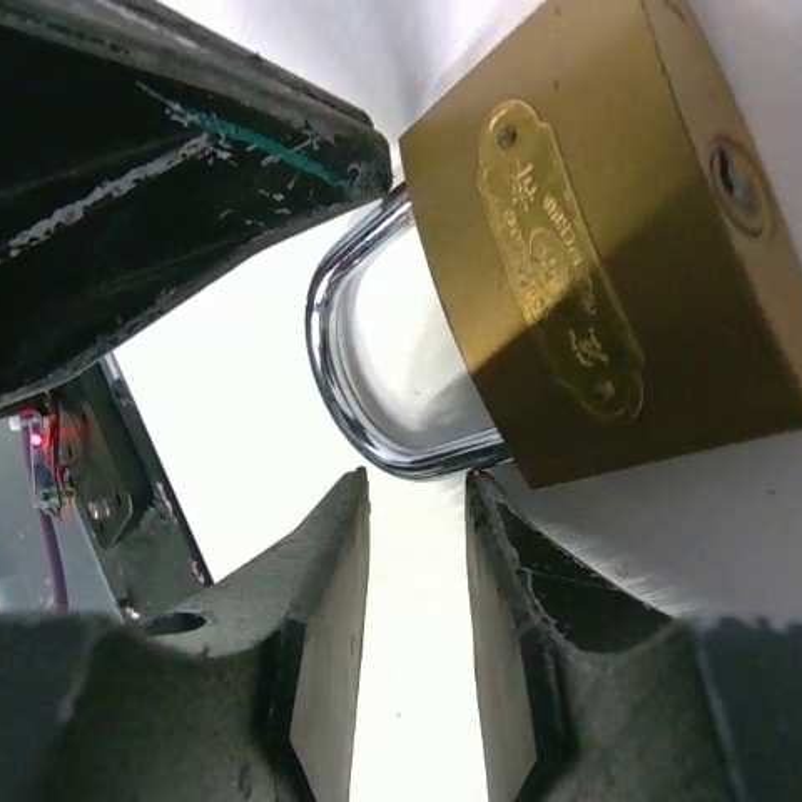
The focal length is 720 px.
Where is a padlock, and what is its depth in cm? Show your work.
Location: (592, 209)
Endpoints: (477, 63), (605, 472)
Size in pixels = sqrt((605 - 477)^2 + (472 - 63)^2) = 429 px
True size ≈ 6.4 cm
Depth = focal length * true size / size in pixels = 720 * 6.4 / 429 = 10.7 cm
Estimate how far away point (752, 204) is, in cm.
9.1
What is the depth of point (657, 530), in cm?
12.2
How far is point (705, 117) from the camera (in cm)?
8.9
